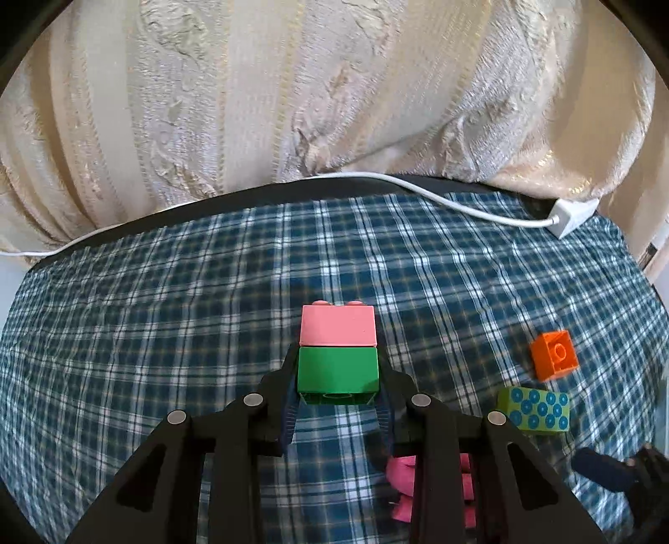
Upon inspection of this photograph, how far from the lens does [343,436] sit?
12.7 centimetres

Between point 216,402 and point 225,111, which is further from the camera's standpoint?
point 225,111

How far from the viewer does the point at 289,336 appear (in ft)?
0.55

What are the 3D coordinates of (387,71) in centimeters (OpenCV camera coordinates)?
(4.9, -20.0, 17.8)

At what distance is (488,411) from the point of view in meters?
0.13

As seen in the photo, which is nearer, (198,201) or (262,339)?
(262,339)

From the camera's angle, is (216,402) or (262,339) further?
(262,339)

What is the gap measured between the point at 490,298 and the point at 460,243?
0.06 m

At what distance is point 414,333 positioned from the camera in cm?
16.8

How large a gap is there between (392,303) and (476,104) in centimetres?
19.6

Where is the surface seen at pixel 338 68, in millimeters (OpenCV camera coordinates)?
(3, -200, 177)

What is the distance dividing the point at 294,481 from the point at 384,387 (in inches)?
3.28

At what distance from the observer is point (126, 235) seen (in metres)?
0.26

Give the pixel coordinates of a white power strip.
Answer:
(575, 216)

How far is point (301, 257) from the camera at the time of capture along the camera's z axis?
0.699 feet

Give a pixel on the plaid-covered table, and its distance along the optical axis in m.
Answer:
(167, 318), 0.177 m

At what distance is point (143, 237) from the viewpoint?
0.25m

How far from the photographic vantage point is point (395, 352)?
0.16 meters

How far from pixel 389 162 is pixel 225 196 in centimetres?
20.0

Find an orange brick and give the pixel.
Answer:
(555, 354)
